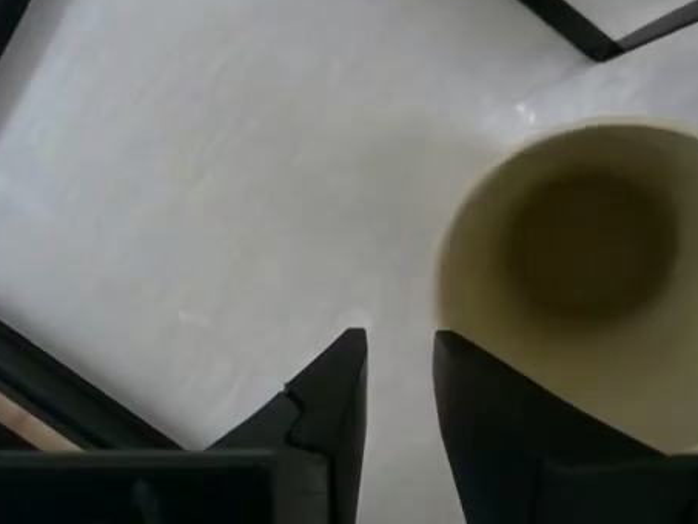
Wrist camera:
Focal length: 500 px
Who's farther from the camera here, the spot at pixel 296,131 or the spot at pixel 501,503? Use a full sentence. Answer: When the spot at pixel 296,131 and the spot at pixel 501,503 are compared by camera distance, the farther is the spot at pixel 296,131.
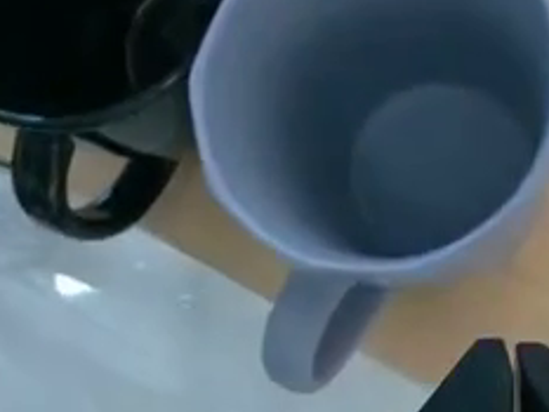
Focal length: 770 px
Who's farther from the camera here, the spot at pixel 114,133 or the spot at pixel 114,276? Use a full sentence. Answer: When the spot at pixel 114,133 and the spot at pixel 114,276 are compared by camera distance, the farther is the spot at pixel 114,276.
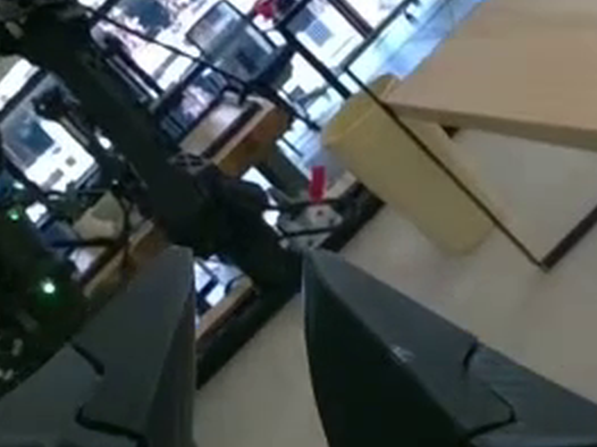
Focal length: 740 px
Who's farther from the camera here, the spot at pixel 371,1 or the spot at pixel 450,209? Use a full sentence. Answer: When the spot at pixel 371,1 and the spot at pixel 450,209 are compared by camera distance, the farther is the spot at pixel 371,1.
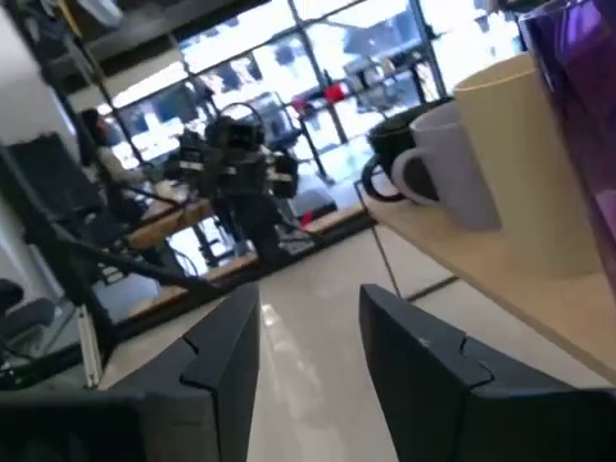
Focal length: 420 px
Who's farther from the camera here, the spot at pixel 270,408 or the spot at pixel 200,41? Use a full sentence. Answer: When the spot at pixel 270,408 and the spot at pixel 200,41 are compared by camera distance, the farther is the spot at pixel 200,41.
